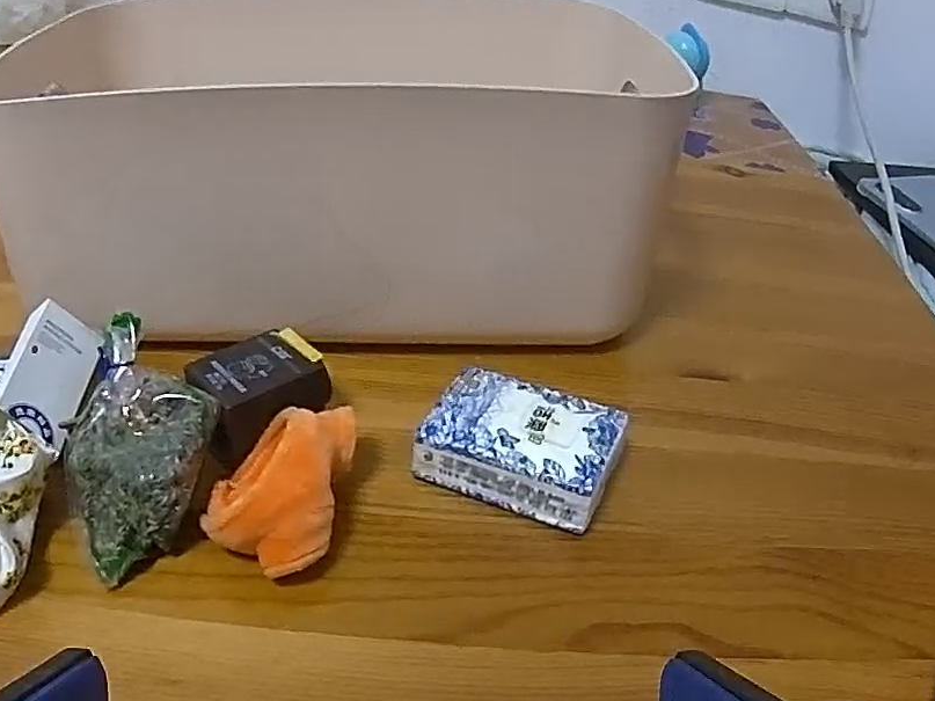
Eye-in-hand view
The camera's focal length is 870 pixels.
Of the beige bin located at (340, 165) and the blue-patterned box located at (539, 452), the narrower object in reality is the blue-patterned box.
To place the blue-patterned box located at (539, 452) at the beige bin located at (340, 165), the robot would have to move it horizontally to the left in the image.
For the beige bin located at (340, 165) versus the blue-patterned box located at (539, 452) in the camera frame, the vertical direction is up.
